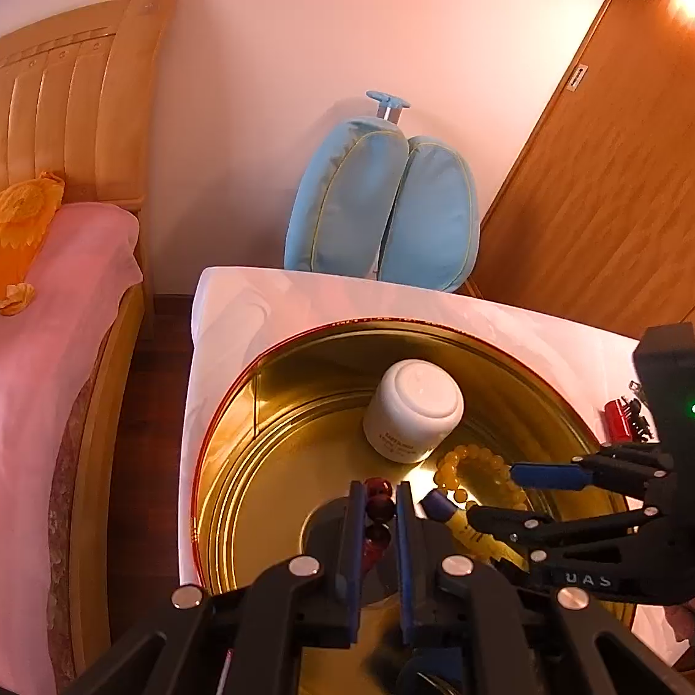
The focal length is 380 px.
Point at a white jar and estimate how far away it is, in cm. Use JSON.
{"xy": [415, 407], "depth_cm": 23.1}
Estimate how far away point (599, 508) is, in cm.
23.3
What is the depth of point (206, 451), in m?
0.150
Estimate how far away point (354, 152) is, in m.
0.586
